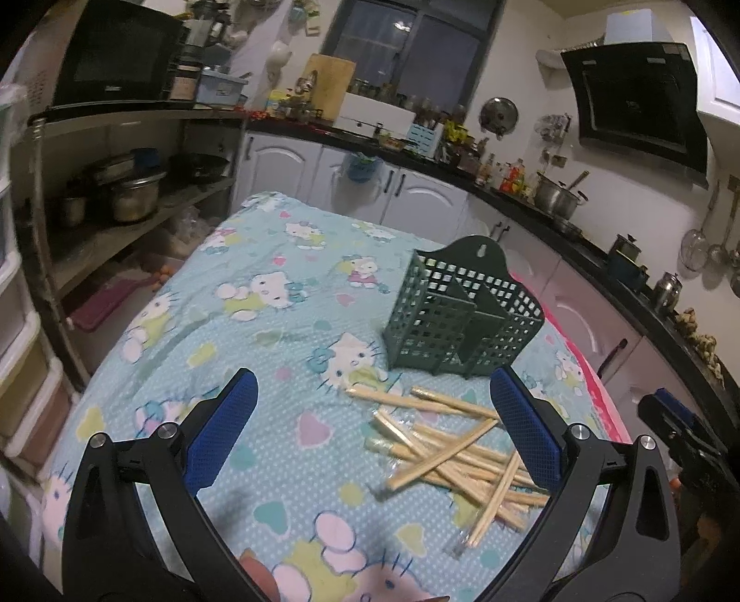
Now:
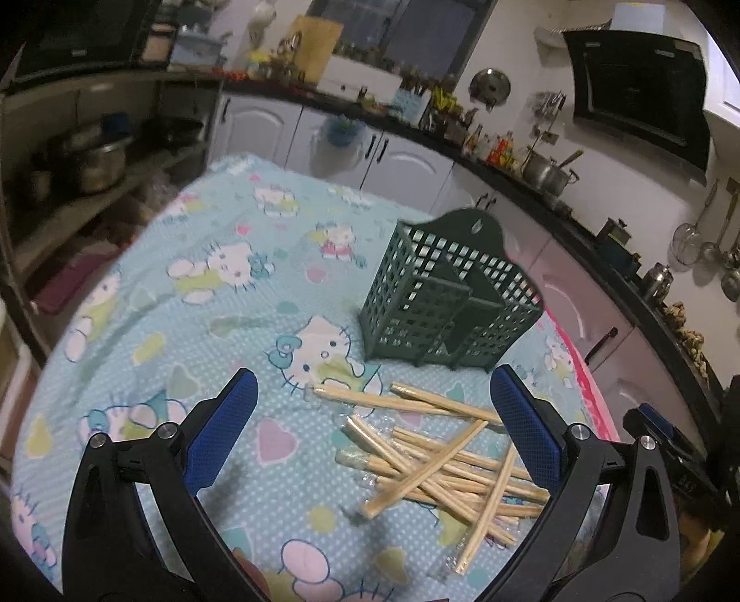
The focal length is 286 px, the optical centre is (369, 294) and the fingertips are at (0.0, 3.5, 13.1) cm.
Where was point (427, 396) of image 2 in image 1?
[442, 397]
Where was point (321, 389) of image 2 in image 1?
[352, 390]
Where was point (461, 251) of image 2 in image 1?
[469, 274]
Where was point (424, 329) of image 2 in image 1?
[438, 340]
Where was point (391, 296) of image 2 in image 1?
[409, 313]
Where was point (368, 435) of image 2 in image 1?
[392, 426]
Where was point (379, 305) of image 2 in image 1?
[399, 322]
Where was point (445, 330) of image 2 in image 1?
[456, 342]
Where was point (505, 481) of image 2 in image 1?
[513, 472]
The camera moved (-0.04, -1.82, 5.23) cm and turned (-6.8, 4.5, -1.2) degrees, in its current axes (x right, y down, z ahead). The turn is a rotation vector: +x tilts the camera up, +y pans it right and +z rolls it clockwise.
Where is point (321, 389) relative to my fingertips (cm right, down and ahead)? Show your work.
Match in image 1: (352, 390)
Lens distortion: small
Corrected for the turn = (352, 390) rotated by (6.8, -4.5, 1.2) degrees = (329, 354)
Shift in y = 354 − 389 = -35 px
Pixels from centre = 354 − 294 = 60 px
Depth = (focal length × move down − pixels from centre × move ahead) ÷ shift = (286 × (-1.82) − 60 × 5.23) ÷ (-35) = (-520.52 − 313.8) ÷ (-35) = -834.32 ÷ (-35) = 23.8 cm
Right of the camera ≈ -4.2 cm
Down from the camera ≈ 8.3 cm
Offset = (right, down, depth) − fingertips = (-4.2, 8.3, 23.8) − (0.0, 3.5, 13.1) = (-4.2, 4.8, 10.7) cm
Between the fingers? no
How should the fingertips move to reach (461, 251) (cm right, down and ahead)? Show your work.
Match in image 1: (469, 274)
Lens distortion: too large to triangulate
Estimated depth ≈ 30.3 cm
Right of the camera ≈ 10.2 cm
Down from the camera ≈ -4.8 cm
Offset = (right, down, depth) − fingertips = (10.2, -4.8, 30.3) − (0.0, 3.5, 13.1) = (10.2, -8.3, 17.2) cm
Between the fingers? no
